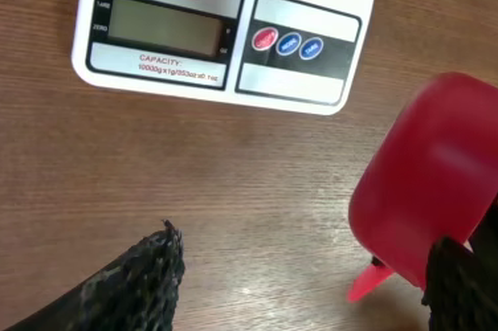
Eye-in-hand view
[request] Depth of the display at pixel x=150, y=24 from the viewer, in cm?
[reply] 20.6 cm.
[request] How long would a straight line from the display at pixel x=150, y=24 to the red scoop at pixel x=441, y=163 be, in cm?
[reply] 15.5 cm.
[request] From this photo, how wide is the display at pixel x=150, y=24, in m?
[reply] 0.019 m.
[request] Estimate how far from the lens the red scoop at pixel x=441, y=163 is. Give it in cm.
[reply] 11.3 cm.
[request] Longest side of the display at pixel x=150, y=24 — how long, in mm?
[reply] 51 mm.
